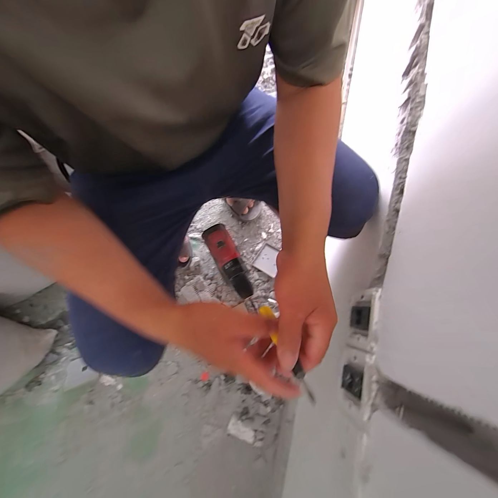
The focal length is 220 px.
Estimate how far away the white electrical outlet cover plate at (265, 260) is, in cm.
68.9
